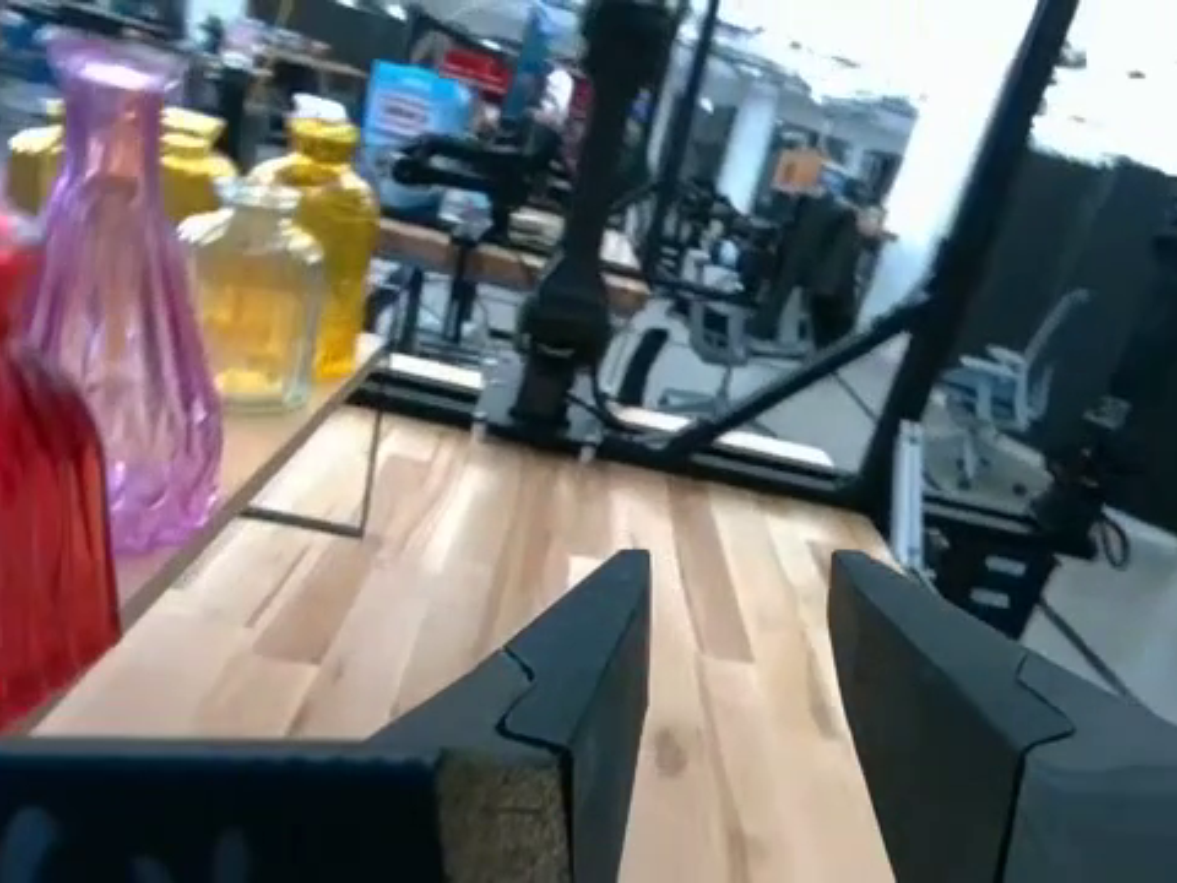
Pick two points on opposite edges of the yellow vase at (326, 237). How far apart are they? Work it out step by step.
Real span ≈ 11.3 cm
Edges: (294, 119), (355, 339)
Span in pixels = sqrt((355 - 294)^2 + (339 - 119)^2) = 228 px
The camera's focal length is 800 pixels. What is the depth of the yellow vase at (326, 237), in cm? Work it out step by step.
Distance = focal length * real span / span in pixels = 800 * 11.3 / 228 = 39.6 cm
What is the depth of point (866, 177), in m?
4.545
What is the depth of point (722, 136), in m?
4.587
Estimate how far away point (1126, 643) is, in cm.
276.0
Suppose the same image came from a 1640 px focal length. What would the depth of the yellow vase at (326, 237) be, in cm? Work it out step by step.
Distance = focal length * real span / span in pixels = 1640 * 11.3 / 228 = 81.3 cm
